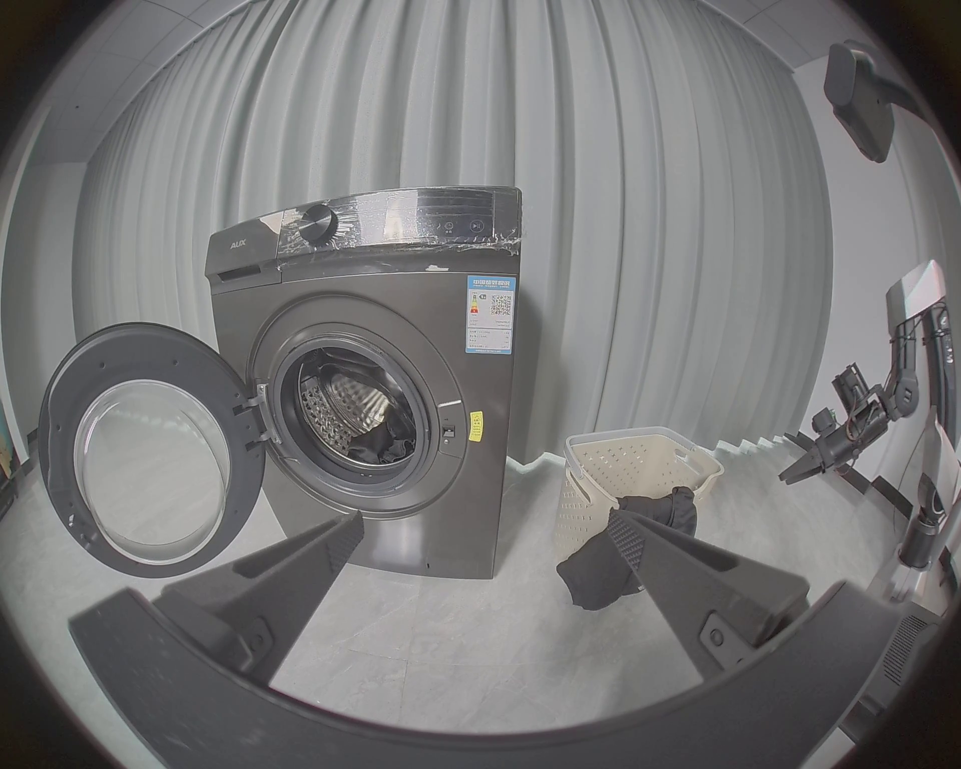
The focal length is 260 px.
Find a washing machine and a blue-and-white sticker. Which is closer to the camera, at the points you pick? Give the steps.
Washing machine: at (355, 385), depth ≈ 73.3 cm
Blue-and-white sticker: at (488, 292), depth ≈ 35.3 cm
Compare the depths: 35.3 < 73.3
Closer: blue-and-white sticker
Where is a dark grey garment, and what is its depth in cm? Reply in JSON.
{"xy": [595, 575], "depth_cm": 43.5}
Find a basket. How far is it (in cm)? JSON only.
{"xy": [642, 460], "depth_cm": 71.9}
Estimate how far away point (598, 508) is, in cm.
47.2
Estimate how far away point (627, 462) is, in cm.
71.2
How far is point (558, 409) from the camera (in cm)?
107.6
